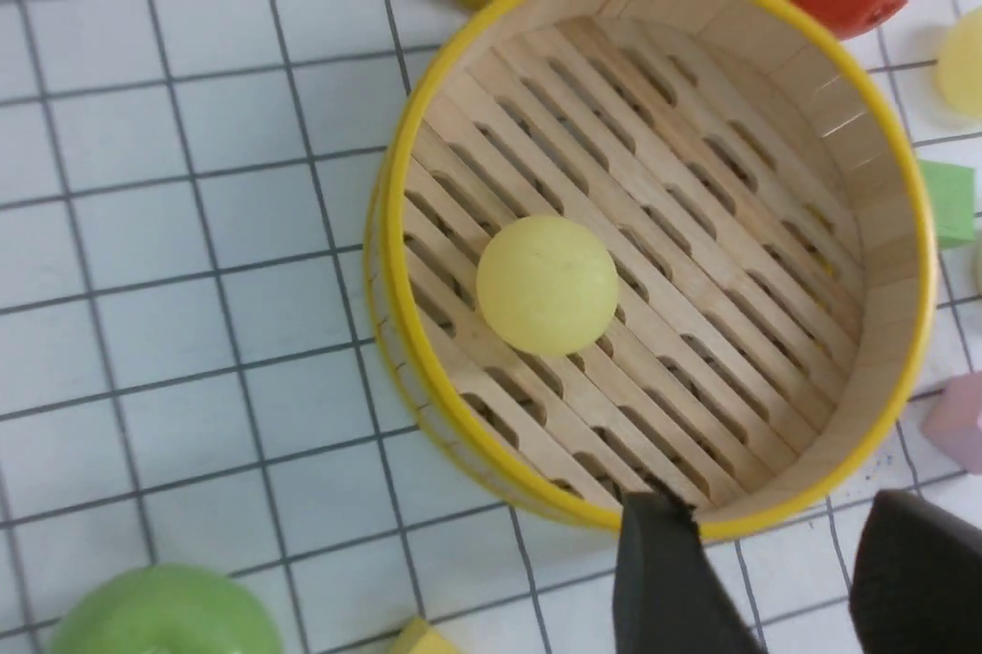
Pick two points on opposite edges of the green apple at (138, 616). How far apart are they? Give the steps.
Actual size ≈ 6.2 cm
Endpoints: (66, 616), (267, 616)
Size in pixels = 267 - 66 = 201 px
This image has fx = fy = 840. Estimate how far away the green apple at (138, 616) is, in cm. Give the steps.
Distance = focal length · actual size / size in pixels = 840 · 6.2 / 201 = 25.9 cm
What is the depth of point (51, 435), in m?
0.322
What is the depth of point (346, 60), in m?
0.360
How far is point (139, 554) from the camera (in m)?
0.324
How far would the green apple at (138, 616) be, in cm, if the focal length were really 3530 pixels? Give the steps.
Distance = focal length · actual size / size in pixels = 3530 · 6.2 / 201 = 108.9 cm
